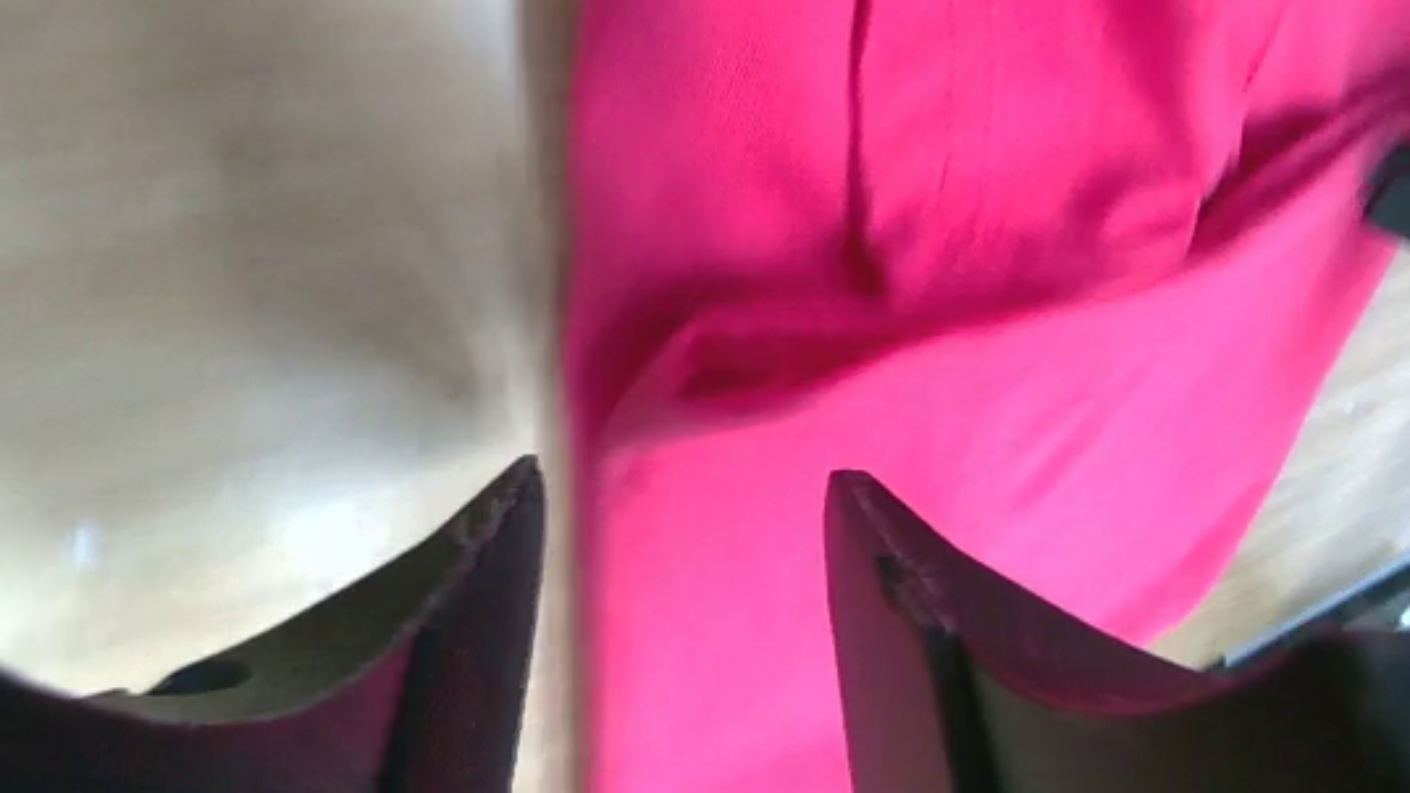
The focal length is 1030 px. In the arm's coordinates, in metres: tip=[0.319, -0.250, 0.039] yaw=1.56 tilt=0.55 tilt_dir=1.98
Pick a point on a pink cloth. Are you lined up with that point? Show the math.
Pink cloth: at (1012, 43)
Where the gripper would land: (647, 428)
Error right in the image ≈ 0.070 m
Error up in the image ≈ 0.046 m
Image right, in the arm's axes = (cos(yaw), sin(yaw)) = (cos(1.56), sin(1.56)) = (0.011, 1.000)
Image up, in the arm's axes = (-sin(yaw), cos(yaw)) = (-1.000, 0.011)
Move = error right × image right + error up × image up = 0.070 × (0.011, 1.000) + 0.046 × (-1.000, 0.011) = (-0.045, 0.071) m
Target = tip + move = (0.319, -0.250) + (-0.045, 0.071) = (0.274, -0.179) m
Distance to move = √((-0.045)² + 0.071²) = 0.084 m
Lined up (within 0.02 m)? 0.084 ≥ 0.02, so no
